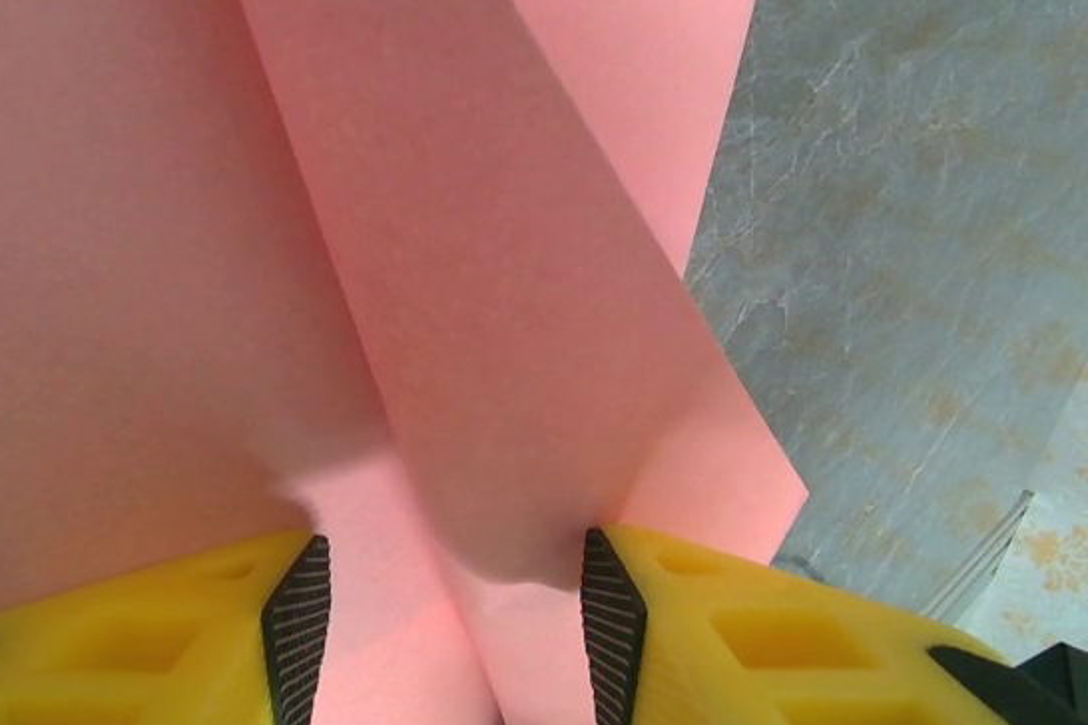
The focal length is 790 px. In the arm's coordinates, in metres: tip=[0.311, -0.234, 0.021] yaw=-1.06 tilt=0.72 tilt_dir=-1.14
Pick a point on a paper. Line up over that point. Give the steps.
Paper: at (94, 188)
Spot straight below the gripper: (403, 515)
Offset right in the picture ~ -0.026 m
Offset up in the picture ~ 0.051 m
Picture right, in the arm's axes = (cos(yaw), sin(yaw)) = (cos(-1.06), sin(-1.06)) = (0.489, -0.872)
Picture up, in the arm's axes = (-sin(yaw), cos(yaw)) = (0.872, 0.489)
Move = offset right * picture right + offset up * picture up = -0.026 * (0.489, -0.872) + 0.051 * (0.872, 0.489) = (0.032, 0.048) m
Goal = tip + move = (0.311, -0.234) + (0.032, 0.048) = (0.343, -0.186) m
Distance to move = sqrt(0.032**2 + 0.048**2) = 0.058 m
Lined up before moving (within 0.02 m)? 0.058 >= 0.02, so no
